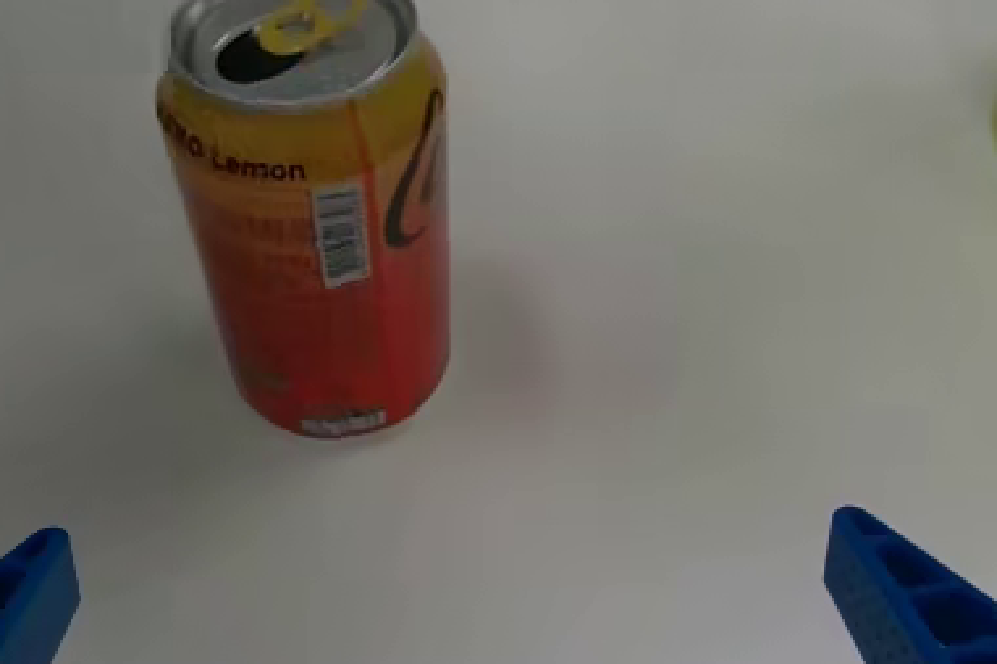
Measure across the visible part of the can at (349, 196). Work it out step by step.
True size ≈ 6.0 cm
Edges: (183, 200), (443, 195)
Size in the image = √((443 − 183)² + (200 − 195)²) = 260 px
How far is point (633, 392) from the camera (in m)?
0.30
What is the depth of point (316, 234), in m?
0.23
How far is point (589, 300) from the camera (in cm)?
32.9
